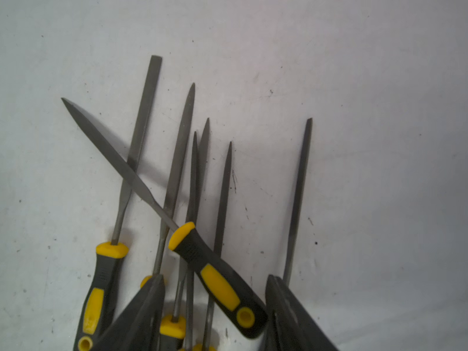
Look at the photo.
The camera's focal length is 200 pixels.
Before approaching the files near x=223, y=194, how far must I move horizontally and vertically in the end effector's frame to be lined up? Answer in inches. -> 0.2 in right; 0.8 in up
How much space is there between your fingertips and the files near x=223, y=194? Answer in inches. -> about 2.0 in
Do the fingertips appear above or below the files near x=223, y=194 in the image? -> below
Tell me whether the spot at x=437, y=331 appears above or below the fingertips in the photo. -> below
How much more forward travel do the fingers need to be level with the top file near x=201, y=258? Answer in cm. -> about 0.7 cm
